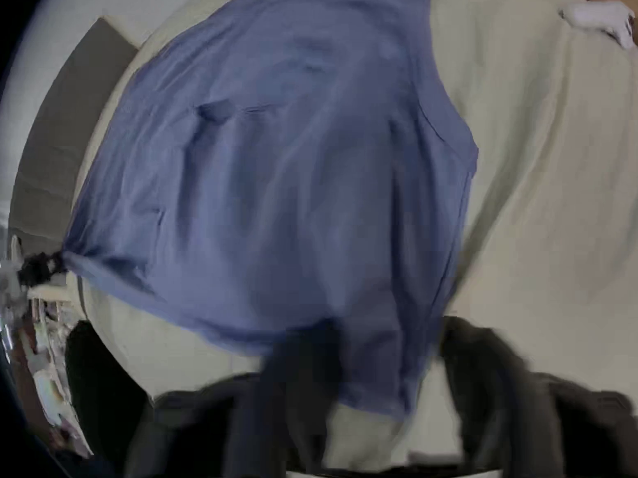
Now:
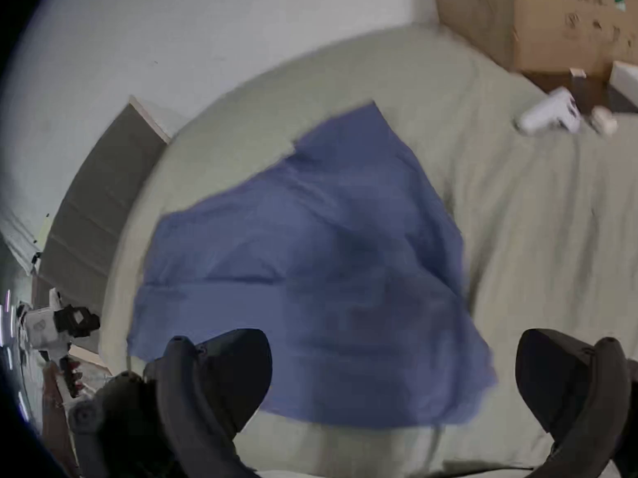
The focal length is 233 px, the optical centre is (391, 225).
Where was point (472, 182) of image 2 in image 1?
[506, 42]
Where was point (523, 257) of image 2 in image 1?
[578, 152]
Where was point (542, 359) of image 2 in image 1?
on the gripper
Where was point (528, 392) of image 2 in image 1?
on the gripper
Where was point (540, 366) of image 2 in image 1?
on the gripper
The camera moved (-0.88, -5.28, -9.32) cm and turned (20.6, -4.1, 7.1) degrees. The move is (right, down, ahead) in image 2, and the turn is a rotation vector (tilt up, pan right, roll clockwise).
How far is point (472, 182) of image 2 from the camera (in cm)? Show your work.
In image 1: (506, 42)
Lens distortion: too large to triangulate
Depth by eye ≈ 26.9 cm
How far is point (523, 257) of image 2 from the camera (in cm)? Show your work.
In image 1: (578, 152)
Lens distortion: too large to triangulate
Depth by eye ≈ 21.1 cm
